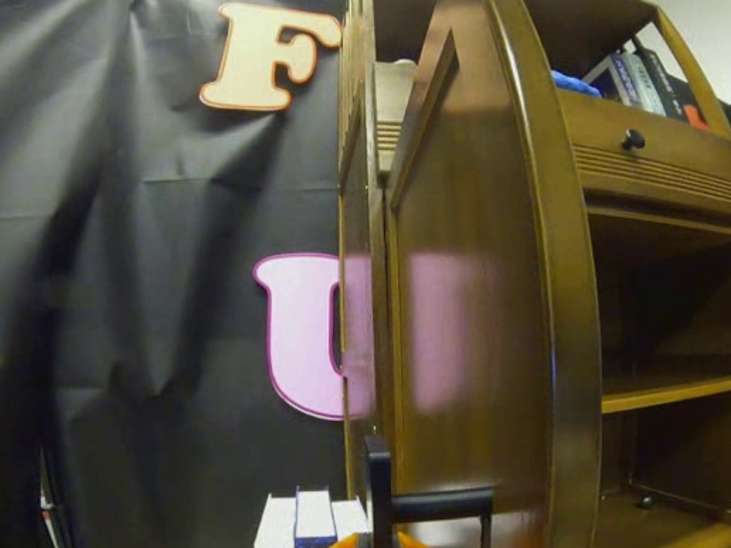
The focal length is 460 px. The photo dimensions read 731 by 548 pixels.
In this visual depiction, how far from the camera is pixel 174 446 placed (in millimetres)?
600

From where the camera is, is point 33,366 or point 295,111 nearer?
point 33,366

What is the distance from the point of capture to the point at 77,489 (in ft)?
1.448

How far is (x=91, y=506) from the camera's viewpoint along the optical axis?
0.449m

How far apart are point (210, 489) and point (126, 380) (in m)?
0.244

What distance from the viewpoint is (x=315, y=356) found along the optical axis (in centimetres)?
71.0

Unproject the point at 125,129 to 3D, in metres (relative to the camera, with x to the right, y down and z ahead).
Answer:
(-0.396, -0.285, 0.647)

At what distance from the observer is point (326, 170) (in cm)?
77.4

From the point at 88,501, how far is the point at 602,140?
2.605ft

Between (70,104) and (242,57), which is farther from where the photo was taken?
(242,57)

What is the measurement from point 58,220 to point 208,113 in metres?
0.366

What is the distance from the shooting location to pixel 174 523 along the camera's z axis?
0.562 meters

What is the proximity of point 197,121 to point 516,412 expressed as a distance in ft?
2.504

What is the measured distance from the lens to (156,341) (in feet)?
2.001

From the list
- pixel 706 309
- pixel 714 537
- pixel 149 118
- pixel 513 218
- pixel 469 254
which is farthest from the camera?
pixel 149 118

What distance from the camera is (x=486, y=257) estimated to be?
0.175m

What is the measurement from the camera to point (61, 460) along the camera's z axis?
0.439 meters

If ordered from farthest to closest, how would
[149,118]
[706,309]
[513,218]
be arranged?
[149,118] > [706,309] > [513,218]

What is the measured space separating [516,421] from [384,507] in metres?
0.057

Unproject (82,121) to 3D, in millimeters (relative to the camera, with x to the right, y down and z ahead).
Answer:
(-404, -265, 529)

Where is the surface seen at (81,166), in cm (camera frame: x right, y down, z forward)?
(-38.7, -18.0, 52.0)

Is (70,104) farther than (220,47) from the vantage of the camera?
No

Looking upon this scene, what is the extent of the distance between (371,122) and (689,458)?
2.429 feet
